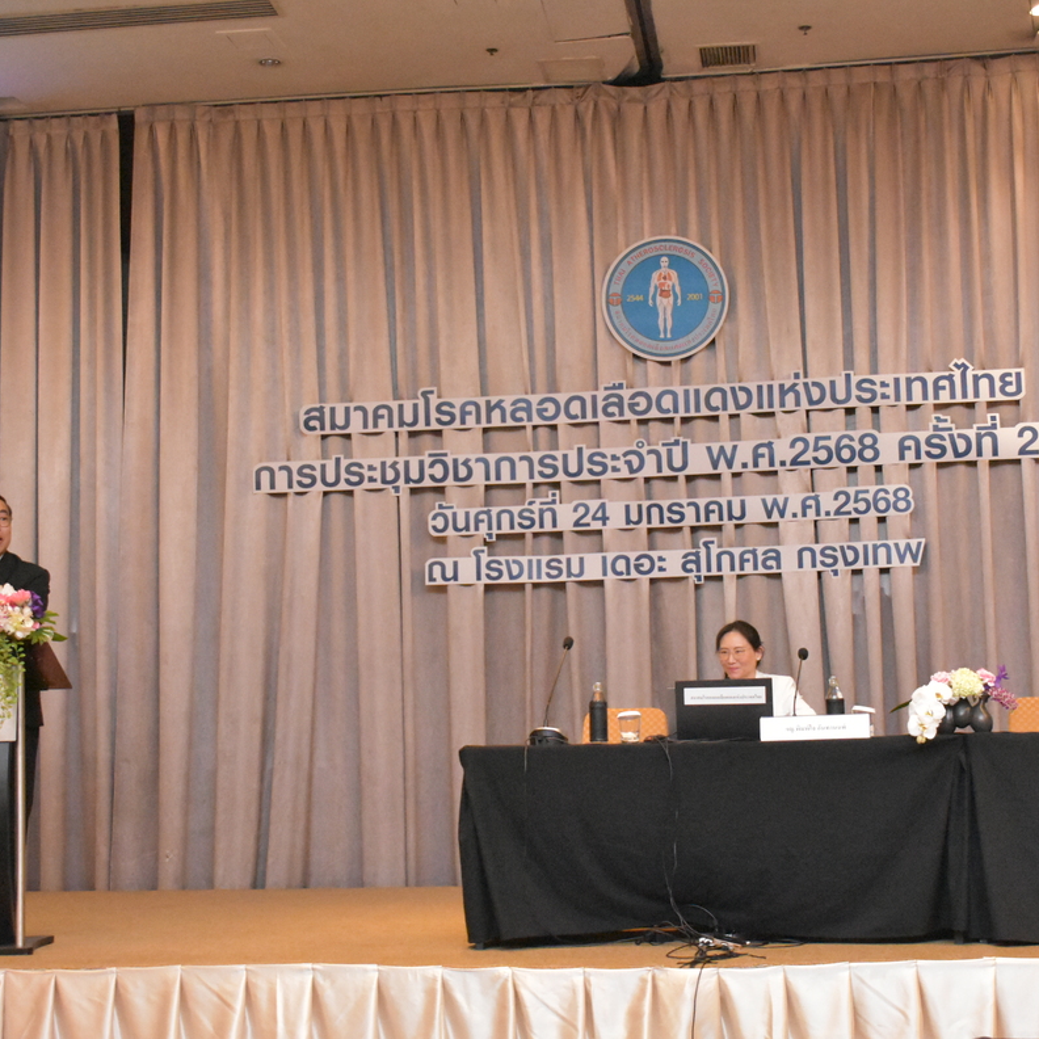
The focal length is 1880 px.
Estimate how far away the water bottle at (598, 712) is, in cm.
721.1
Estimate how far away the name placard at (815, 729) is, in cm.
680.9
